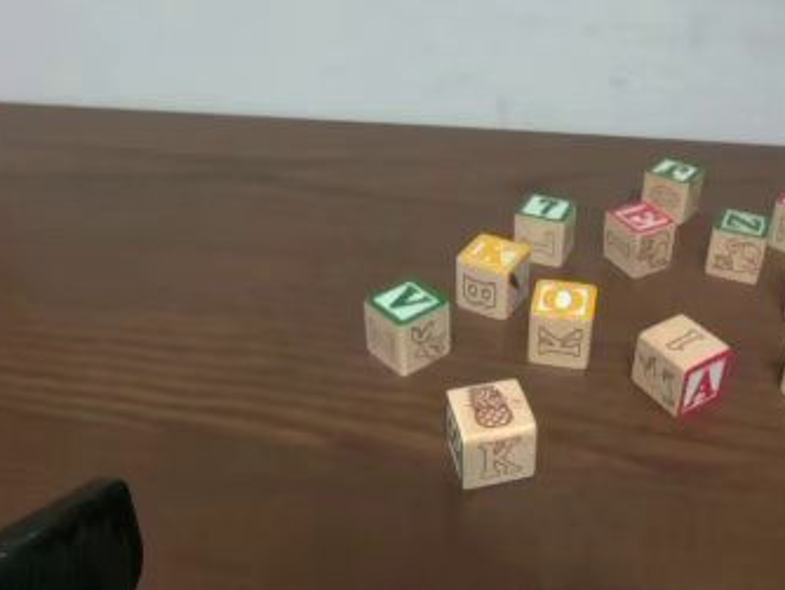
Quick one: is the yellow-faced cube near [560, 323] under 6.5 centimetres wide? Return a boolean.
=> True
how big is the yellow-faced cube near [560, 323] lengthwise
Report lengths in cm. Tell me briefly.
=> Maybe 4.1 centimetres.
